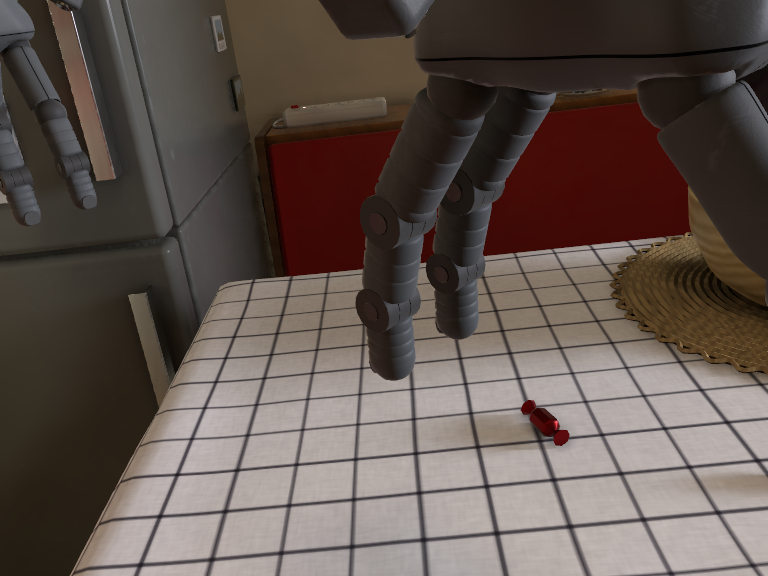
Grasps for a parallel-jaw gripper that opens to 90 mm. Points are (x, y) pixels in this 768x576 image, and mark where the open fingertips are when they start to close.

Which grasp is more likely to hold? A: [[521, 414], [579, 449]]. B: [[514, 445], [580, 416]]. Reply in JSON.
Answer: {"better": "B", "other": "blocked"}

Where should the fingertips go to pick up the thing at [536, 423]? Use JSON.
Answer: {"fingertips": [[527, 438], [568, 424]]}

